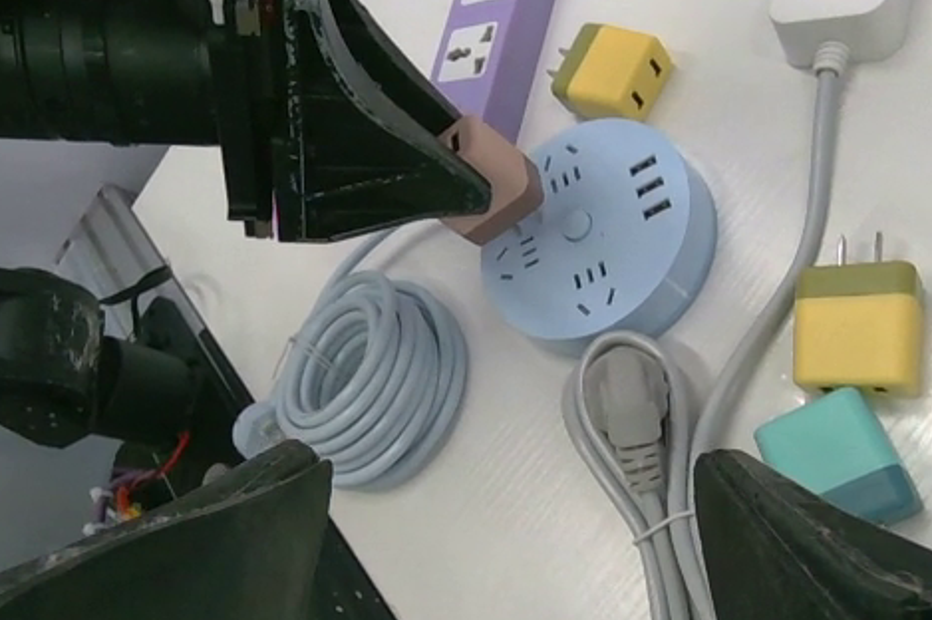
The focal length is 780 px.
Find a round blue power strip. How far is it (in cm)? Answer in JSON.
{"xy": [617, 249], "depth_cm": 33.3}
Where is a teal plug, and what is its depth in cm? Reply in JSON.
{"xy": [829, 446], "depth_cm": 26.6}
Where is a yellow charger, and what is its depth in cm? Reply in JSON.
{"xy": [859, 312], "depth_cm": 27.1}
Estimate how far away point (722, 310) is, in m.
0.330
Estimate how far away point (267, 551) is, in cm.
11.6
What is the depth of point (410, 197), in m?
0.305
